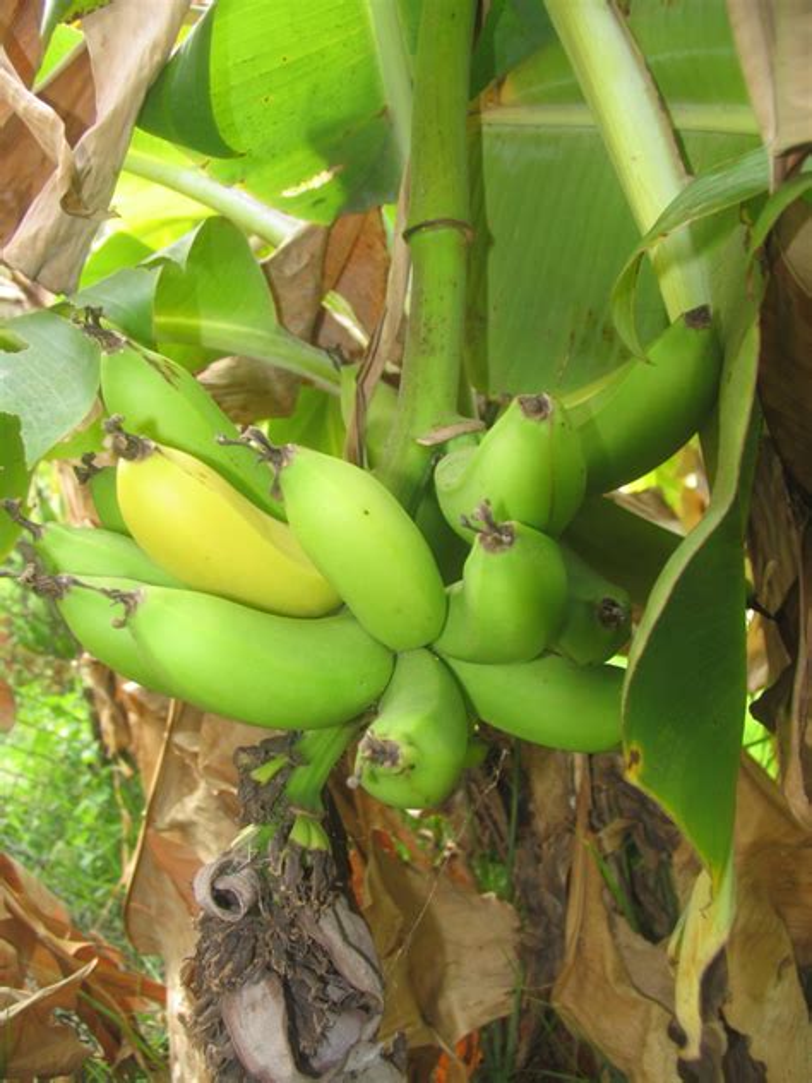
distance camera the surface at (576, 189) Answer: 933 mm
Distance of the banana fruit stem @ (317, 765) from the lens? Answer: 741 mm
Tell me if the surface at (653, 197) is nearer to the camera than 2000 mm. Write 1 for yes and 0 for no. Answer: 1
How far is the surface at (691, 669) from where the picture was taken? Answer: 698 mm
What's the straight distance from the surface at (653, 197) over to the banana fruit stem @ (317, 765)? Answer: 278 mm
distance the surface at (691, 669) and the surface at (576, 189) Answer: 336 mm
